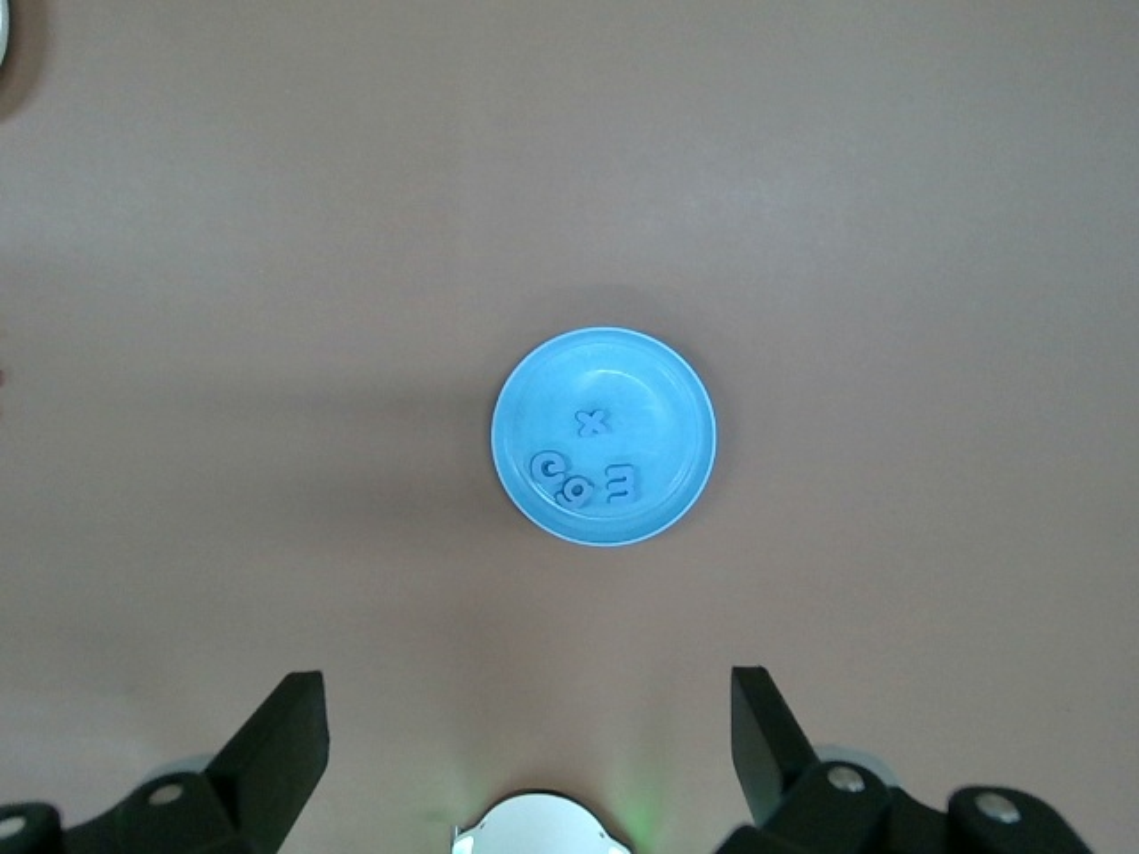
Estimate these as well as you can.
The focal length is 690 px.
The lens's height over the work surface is 61.4 cm.
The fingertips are 46.8 cm off the work surface.
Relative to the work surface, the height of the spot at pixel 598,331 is 1.9 cm.
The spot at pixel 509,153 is 0.0 cm above the work surface.
